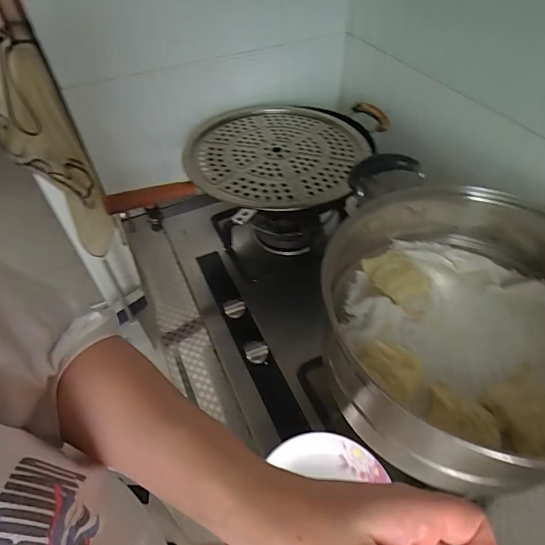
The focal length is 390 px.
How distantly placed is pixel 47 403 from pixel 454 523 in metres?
0.28

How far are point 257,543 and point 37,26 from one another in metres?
0.83

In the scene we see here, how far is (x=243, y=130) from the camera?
777mm

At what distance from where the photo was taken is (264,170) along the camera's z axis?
0.69 m

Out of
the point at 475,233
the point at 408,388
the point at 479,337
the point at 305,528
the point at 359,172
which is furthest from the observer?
the point at 475,233

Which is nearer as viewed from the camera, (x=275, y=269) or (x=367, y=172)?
(x=367, y=172)

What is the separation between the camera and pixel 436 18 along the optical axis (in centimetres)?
70.1

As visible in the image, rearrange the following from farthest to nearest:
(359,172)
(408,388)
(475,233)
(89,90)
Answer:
(89,90) > (475,233) > (359,172) > (408,388)

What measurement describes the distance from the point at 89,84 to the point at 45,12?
11.6cm

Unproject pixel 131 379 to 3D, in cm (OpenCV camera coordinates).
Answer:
(-10.2, 7.8, 28.1)

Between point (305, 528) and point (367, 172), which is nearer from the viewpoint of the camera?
point (305, 528)

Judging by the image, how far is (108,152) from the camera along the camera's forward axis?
2.676 ft

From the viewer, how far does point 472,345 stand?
1.532ft

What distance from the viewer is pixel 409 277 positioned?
50.3 centimetres

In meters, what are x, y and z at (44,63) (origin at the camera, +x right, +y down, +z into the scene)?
(-0.424, -0.389, 0.725)

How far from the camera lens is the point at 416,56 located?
2.605 ft

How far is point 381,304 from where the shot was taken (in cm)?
49.0

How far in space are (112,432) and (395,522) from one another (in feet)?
0.60

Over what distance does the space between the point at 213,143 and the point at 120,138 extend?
197mm

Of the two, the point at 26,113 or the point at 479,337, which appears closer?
the point at 479,337

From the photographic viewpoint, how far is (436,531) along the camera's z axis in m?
0.19

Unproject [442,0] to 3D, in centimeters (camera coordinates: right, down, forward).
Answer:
(29.0, -46.5, 66.0)

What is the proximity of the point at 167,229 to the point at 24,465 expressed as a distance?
2.420 feet
